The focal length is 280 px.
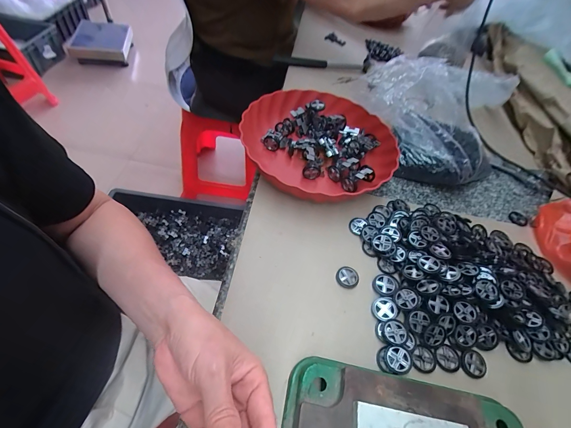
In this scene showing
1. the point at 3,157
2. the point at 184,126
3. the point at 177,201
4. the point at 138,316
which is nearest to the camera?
the point at 3,157

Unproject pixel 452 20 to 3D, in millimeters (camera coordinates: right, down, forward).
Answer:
(423, -492, 712)

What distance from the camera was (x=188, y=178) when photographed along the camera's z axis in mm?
1151

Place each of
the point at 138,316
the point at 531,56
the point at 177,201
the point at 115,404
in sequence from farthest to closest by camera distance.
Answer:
1. the point at 177,201
2. the point at 531,56
3. the point at 115,404
4. the point at 138,316

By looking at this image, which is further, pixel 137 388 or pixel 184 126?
pixel 184 126

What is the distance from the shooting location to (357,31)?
34.71 inches

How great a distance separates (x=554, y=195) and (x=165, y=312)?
629 mm

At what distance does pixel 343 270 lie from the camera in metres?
0.351

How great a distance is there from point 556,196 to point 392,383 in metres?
0.475

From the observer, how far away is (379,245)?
374 millimetres

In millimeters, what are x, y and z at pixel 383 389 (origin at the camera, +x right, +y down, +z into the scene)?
(87, 155, 248)

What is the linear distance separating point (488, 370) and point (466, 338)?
3.7 centimetres

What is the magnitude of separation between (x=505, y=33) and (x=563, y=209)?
0.582 m

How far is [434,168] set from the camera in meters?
0.443

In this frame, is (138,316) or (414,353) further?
(414,353)

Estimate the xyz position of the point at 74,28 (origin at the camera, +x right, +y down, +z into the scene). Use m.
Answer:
(-1.358, -1.195, 1.807)

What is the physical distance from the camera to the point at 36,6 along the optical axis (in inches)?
63.79

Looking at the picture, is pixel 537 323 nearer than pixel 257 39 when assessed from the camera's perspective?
Yes

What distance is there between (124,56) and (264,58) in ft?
4.905

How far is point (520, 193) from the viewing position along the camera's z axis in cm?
50.2

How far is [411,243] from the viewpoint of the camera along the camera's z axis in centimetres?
37.3

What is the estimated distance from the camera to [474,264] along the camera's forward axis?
35.3 cm

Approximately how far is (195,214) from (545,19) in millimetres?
1166
